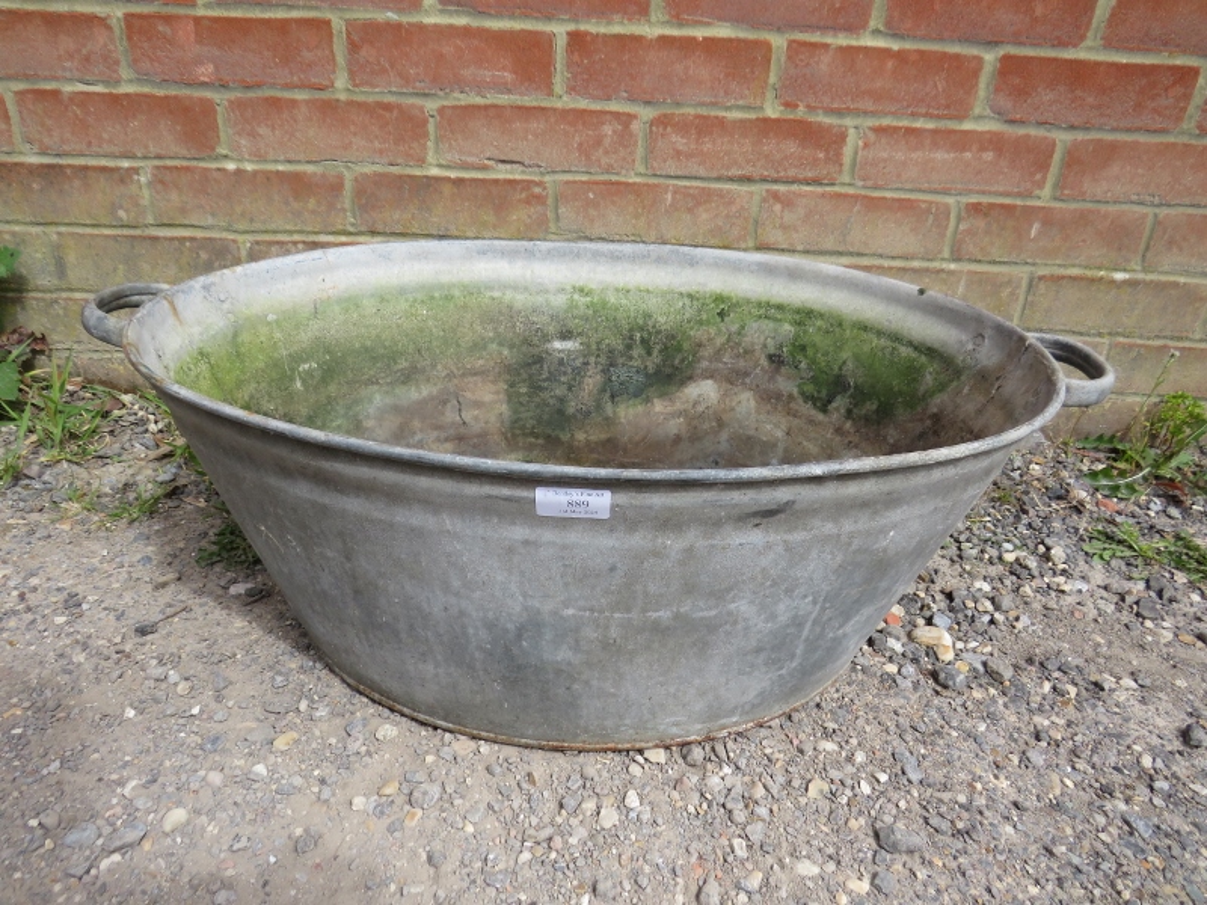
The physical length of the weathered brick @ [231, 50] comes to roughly 0.207 metres.
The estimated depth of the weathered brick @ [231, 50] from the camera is 1.204 metres.
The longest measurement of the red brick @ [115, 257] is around 0.257 metres.
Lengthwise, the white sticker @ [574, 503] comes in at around 0.047 metres.
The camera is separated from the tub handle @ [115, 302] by 0.985 metres.
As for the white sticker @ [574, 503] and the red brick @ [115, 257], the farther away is the red brick.
